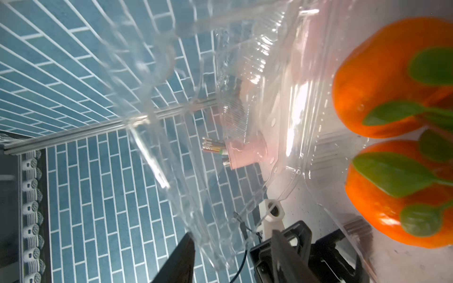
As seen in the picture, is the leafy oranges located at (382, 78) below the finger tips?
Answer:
no
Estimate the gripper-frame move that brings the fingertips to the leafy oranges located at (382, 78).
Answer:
2.9 inches to the right / 3.2 inches up / 0.8 inches forward
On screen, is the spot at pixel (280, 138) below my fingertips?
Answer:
no
